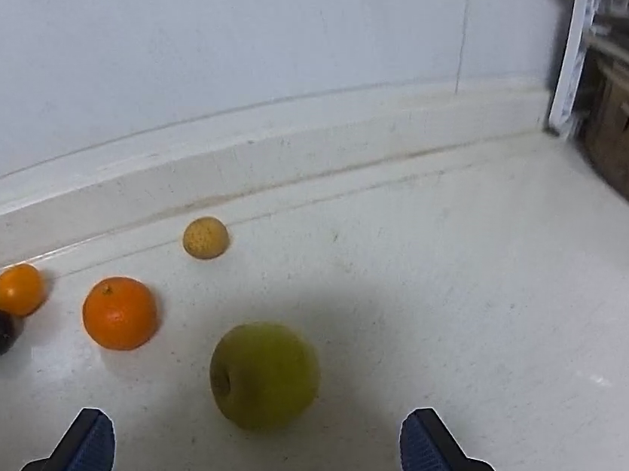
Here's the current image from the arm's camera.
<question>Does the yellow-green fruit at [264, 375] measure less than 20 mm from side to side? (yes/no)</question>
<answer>No</answer>
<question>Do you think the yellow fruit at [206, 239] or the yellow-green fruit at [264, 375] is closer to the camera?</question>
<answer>yellow-green fruit</answer>
